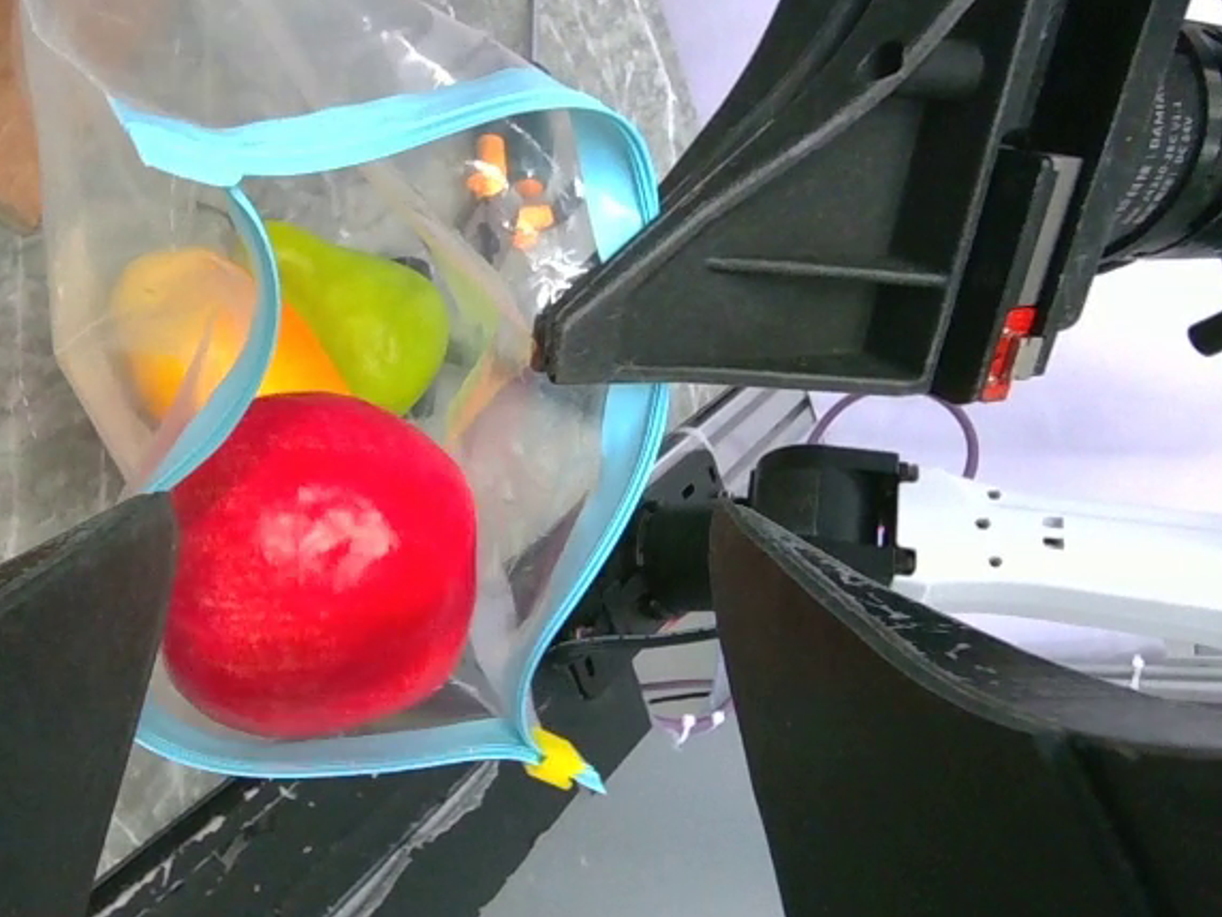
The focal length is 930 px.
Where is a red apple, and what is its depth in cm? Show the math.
Pixel: (312, 561)
Endpoints: (311, 736), (336, 395)
Size in pixels = √((336 - 311)² + (736 - 395)²) = 342 px
Actual size ≈ 6.2 cm
Distance = focal length × actual size / size in pixels = 930 × 6.2 / 342 = 16.9 cm
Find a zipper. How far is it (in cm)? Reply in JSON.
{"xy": [603, 161], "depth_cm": 16.7}
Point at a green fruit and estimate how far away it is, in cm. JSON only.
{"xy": [366, 308], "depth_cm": 33.1}
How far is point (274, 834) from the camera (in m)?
0.341
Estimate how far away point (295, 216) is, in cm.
39.9
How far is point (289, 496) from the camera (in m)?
0.159
